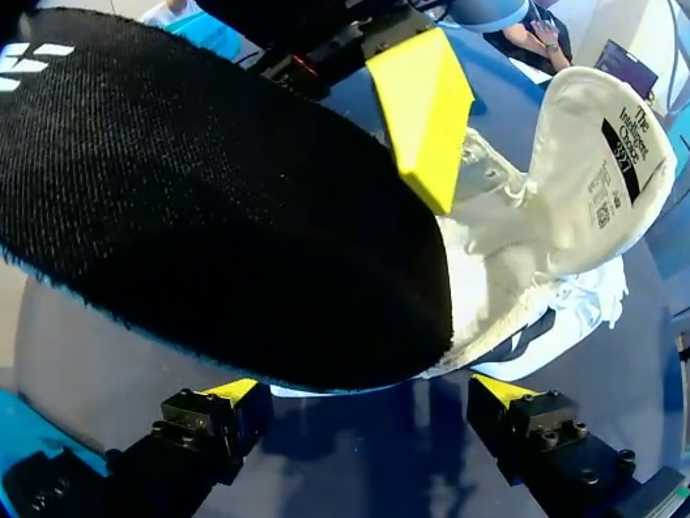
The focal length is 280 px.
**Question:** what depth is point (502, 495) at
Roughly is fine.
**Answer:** 11 centimetres

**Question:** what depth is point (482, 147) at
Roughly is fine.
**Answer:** 9 centimetres

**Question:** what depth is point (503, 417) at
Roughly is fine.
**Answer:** 7 centimetres

